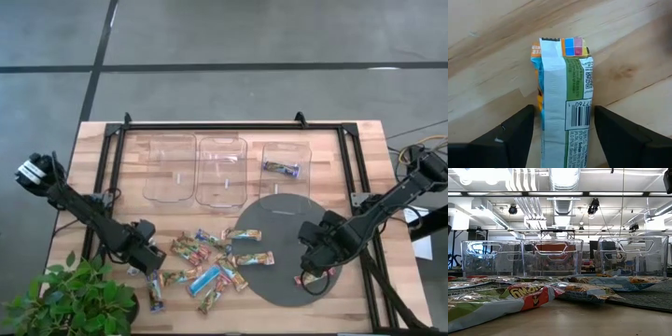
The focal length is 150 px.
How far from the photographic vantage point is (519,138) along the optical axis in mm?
71

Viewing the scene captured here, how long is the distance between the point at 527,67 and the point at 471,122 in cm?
6.2

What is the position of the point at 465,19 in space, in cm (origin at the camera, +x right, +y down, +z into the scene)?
(-5.8, -4.0, 9.0)

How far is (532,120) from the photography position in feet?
0.317

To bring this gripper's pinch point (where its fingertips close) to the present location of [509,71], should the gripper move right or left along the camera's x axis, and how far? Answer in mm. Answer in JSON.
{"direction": "left", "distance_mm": 38}

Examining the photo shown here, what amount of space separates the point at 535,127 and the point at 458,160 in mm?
78

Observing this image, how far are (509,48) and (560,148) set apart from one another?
72 millimetres

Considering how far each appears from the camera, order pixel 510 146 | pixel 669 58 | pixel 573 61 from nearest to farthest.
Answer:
pixel 510 146 → pixel 573 61 → pixel 669 58

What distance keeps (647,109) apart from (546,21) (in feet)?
0.325

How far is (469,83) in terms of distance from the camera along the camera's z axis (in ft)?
0.334

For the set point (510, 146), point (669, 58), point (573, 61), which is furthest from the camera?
point (669, 58)

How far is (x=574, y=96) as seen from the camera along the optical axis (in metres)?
0.089

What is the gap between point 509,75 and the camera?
0.103 meters

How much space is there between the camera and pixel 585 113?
0.093 meters

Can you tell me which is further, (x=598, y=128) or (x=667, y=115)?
(x=667, y=115)

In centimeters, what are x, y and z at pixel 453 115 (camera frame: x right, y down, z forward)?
(-8.0, 2.4, 10.8)

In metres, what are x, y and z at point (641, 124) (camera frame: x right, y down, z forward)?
(0.064, 0.032, 0.123)

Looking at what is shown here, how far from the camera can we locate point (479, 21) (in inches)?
3.58

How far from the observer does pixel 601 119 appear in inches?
3.71

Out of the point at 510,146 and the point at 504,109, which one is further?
the point at 504,109

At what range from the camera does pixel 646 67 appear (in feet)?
0.358

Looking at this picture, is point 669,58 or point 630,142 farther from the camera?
point 669,58

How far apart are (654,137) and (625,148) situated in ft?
0.045

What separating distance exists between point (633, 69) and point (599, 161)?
0.079 m

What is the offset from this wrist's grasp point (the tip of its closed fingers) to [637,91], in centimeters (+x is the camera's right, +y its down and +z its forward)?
(5.4, -1.4, 0.4)

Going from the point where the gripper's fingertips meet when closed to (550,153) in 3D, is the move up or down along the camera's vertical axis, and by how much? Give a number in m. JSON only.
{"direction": "down", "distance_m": 0.024}

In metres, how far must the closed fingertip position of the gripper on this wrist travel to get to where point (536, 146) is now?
0.039
